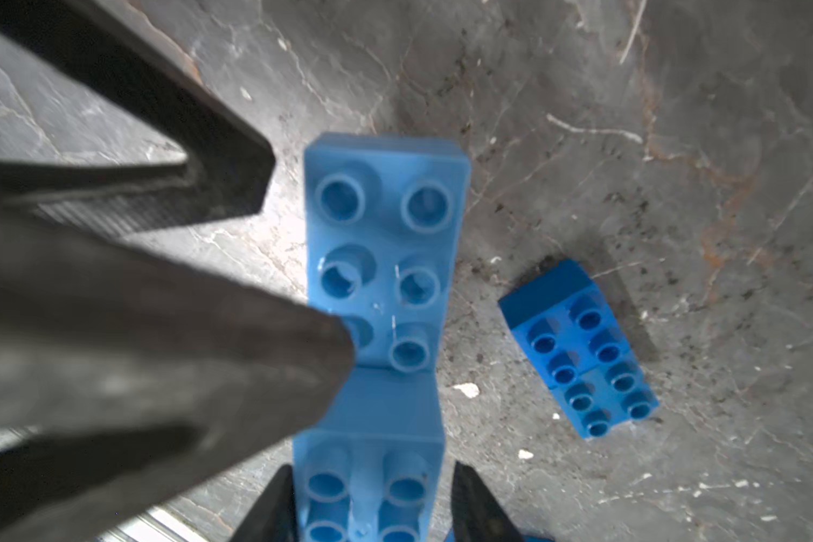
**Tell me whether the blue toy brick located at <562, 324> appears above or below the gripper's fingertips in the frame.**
above

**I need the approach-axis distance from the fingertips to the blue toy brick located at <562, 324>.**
4.4 cm

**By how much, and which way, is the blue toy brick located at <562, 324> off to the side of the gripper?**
right by 6.2 cm

